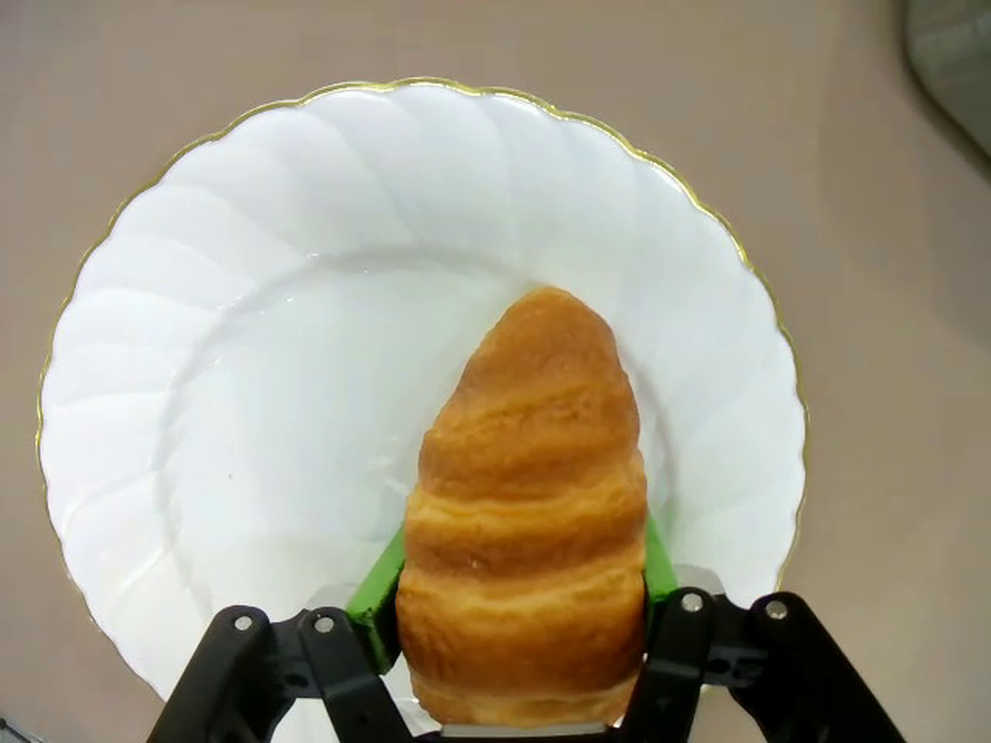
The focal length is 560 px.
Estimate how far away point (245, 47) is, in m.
0.117
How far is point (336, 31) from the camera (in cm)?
11.9
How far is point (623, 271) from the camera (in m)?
0.129
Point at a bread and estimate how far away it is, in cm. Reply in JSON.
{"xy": [521, 596], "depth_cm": 10.7}
